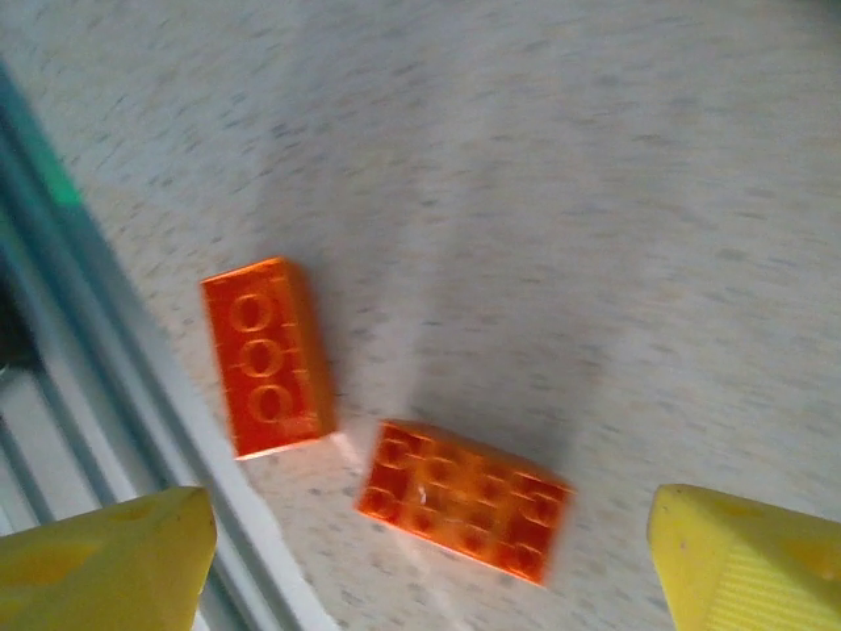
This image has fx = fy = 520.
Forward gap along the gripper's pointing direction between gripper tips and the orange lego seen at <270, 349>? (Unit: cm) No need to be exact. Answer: about 8 centimetres
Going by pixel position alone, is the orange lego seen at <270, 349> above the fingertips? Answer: yes
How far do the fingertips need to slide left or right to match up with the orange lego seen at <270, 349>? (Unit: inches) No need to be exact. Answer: 2 inches to the left
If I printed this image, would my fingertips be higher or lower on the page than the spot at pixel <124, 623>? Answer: higher
